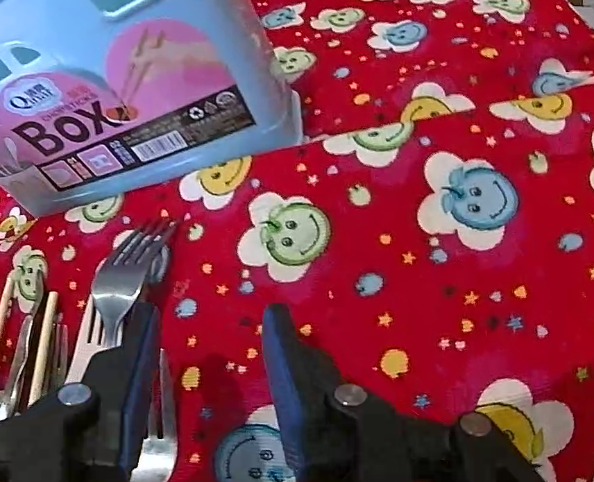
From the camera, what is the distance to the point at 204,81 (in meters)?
0.169

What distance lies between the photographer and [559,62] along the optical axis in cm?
18.0

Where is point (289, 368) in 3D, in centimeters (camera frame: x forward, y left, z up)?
(9.4, 0.1, -2.9)

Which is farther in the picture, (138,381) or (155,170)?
(155,170)

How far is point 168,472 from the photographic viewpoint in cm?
13.1

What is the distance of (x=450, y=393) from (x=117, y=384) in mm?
93

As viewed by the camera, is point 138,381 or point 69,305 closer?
point 138,381

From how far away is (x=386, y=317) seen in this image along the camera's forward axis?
139 millimetres

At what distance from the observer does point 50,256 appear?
0.200 m

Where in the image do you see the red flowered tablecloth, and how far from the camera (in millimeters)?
(486,281), 133 millimeters

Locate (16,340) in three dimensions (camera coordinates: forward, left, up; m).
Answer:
(0.187, 0.146, -0.057)

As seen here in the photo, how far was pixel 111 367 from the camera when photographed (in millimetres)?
87

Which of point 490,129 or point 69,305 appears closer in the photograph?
point 490,129

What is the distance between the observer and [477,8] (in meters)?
0.220

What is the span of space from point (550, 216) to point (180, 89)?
15.7 centimetres

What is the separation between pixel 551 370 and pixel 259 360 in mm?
99

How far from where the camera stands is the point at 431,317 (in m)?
0.134

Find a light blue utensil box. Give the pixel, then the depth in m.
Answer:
(104,94), 0.162 m

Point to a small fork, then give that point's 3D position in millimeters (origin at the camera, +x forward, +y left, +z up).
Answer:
(156, 441), at (138, 48, -75)

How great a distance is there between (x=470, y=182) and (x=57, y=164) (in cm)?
19.7
